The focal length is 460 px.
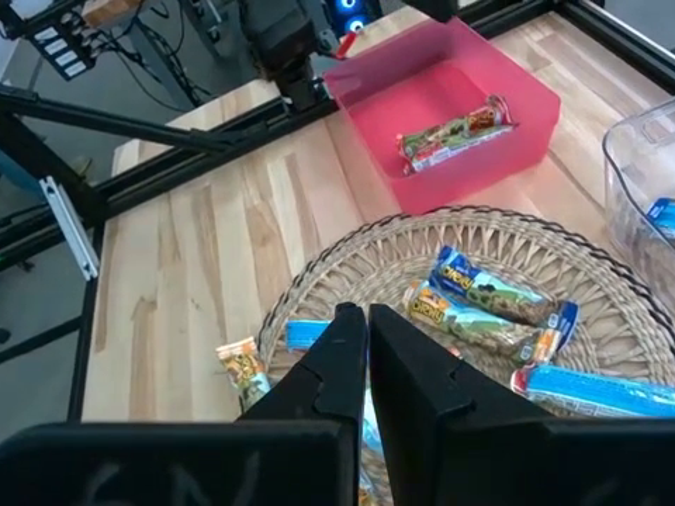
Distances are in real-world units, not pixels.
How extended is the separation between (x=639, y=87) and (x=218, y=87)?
7.448 feet

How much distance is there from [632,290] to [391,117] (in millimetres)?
359

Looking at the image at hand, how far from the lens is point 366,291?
18.36 inches

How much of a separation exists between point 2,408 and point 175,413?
171.0 centimetres

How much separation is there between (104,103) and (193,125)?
1.928 metres

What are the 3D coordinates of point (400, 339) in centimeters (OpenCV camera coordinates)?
(1.1, 1.6, 8.5)

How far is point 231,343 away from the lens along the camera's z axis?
19.37 inches

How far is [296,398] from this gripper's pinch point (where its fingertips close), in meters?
0.048

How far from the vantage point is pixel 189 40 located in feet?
8.652

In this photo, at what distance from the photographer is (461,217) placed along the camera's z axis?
0.478 meters

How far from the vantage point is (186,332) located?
523 mm

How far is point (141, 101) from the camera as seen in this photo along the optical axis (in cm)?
220.6

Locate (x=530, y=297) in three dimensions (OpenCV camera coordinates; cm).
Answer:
(16.2, 3.7, 38.4)

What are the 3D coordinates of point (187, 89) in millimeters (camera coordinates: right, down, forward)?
(-551, -603, 1663)

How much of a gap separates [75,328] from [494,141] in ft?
6.157

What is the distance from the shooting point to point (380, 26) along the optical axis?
759 mm

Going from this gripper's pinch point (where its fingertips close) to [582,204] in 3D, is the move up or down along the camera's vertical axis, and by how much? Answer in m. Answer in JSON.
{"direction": "up", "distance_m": 0.065}

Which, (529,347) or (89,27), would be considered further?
(89,27)

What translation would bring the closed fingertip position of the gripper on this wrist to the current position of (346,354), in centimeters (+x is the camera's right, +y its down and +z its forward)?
(-0.7, -0.1, -3.2)

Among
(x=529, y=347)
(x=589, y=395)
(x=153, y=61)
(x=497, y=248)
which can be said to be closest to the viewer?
(x=589, y=395)

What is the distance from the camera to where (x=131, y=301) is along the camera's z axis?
1.915ft

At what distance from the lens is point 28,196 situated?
270.2 cm

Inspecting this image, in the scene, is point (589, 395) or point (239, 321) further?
point (239, 321)

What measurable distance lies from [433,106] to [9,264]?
715mm

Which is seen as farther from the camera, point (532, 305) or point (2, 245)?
point (2, 245)

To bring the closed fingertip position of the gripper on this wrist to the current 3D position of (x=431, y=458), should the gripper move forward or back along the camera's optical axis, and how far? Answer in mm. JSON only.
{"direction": "back", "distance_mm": 45}

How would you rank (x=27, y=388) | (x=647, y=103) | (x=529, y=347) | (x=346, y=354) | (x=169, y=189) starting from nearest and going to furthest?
1. (x=346, y=354)
2. (x=529, y=347)
3. (x=647, y=103)
4. (x=169, y=189)
5. (x=27, y=388)
